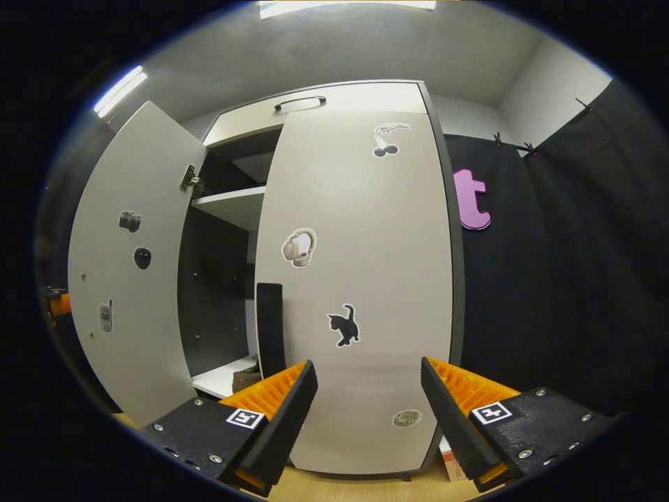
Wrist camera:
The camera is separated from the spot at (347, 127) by 13 inches.
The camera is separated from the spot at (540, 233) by 23 inches.
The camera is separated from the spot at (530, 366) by 18 inches.
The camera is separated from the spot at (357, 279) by 10 inches.
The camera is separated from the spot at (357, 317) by 10 inches.
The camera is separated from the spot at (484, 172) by 28 inches.
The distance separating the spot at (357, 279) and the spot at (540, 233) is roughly 33 inches.
